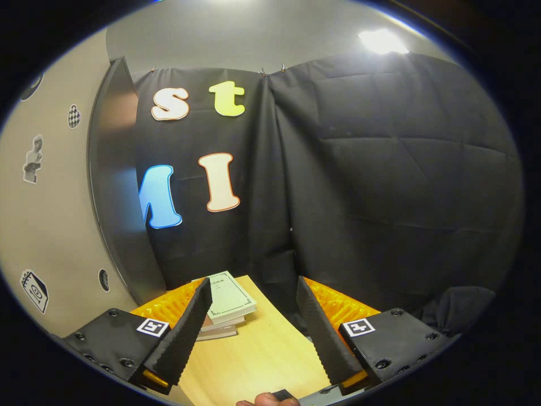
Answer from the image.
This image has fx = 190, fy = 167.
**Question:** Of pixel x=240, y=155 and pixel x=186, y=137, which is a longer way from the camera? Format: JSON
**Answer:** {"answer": "pixel x=240, y=155"}

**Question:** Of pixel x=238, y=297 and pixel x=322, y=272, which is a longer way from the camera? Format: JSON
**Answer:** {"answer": "pixel x=322, y=272"}

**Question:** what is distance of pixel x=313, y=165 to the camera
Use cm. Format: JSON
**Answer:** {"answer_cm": 77.7}

